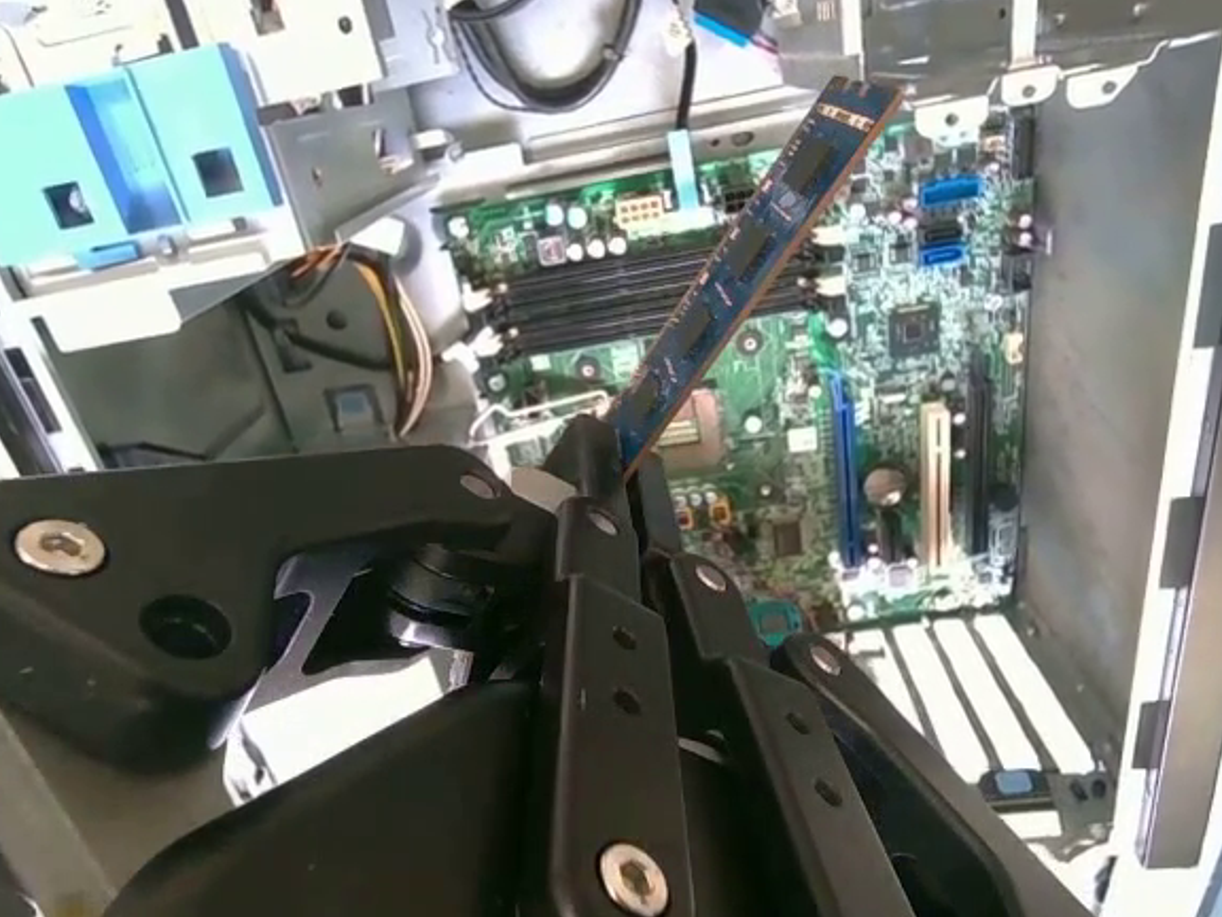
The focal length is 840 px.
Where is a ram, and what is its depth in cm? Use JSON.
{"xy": [752, 255], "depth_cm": 13.6}
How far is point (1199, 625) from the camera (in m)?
0.249
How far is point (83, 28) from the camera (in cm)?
20.6
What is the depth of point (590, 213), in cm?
35.4
